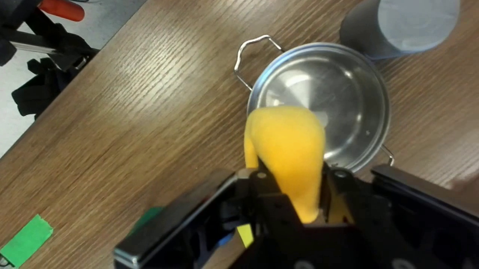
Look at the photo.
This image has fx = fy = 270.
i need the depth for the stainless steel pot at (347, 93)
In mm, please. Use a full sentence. In camera coordinates, the stainless steel pot at (347, 93) has a depth of 222 mm.
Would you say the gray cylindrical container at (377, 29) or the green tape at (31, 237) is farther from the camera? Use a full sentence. Of the gray cylindrical container at (377, 29) and the green tape at (31, 237), the more remote from the camera is the green tape.
